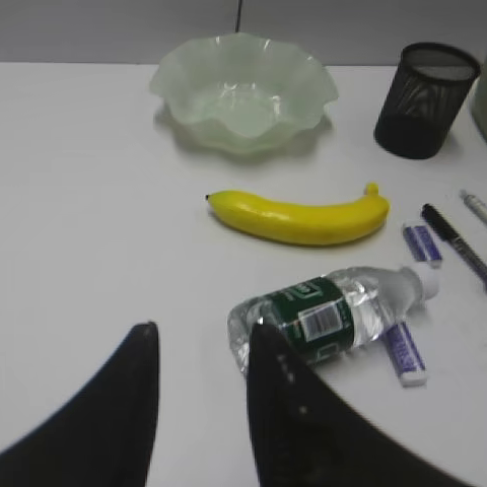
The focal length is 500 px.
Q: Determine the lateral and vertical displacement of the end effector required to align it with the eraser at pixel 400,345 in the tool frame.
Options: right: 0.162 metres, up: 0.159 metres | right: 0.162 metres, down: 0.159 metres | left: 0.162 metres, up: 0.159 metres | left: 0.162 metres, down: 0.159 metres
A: right: 0.162 metres, down: 0.159 metres
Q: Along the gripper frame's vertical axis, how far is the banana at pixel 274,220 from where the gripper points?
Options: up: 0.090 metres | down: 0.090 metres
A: down: 0.090 metres
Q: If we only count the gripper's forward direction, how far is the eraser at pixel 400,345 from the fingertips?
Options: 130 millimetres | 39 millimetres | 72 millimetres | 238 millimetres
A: 238 millimetres
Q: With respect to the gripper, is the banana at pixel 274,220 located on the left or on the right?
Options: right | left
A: right
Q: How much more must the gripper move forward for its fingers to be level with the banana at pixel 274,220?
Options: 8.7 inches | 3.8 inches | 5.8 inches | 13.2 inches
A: 13.2 inches
